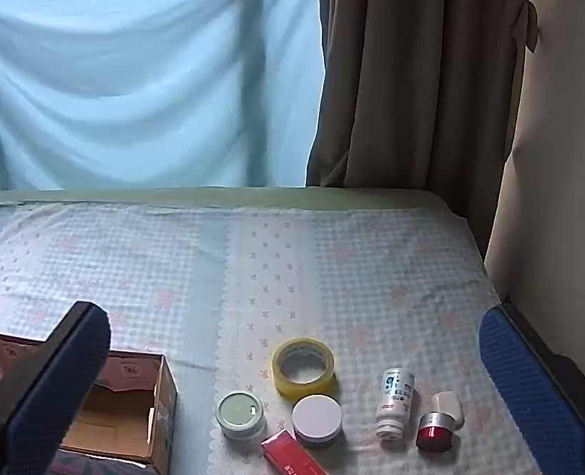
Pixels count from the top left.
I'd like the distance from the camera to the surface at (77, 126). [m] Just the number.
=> 1.190
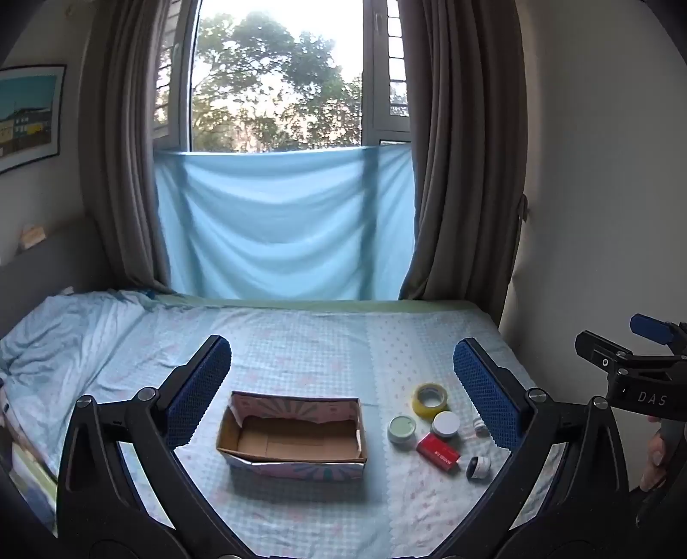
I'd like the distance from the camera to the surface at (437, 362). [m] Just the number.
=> 0.767
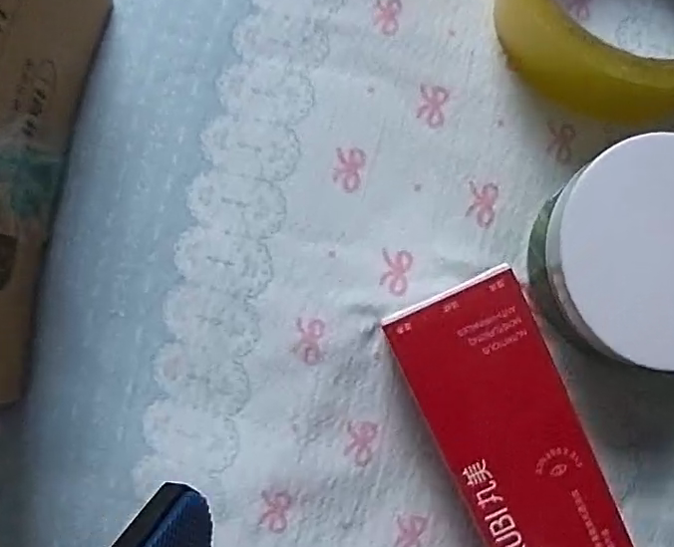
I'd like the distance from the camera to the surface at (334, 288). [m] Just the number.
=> 0.210
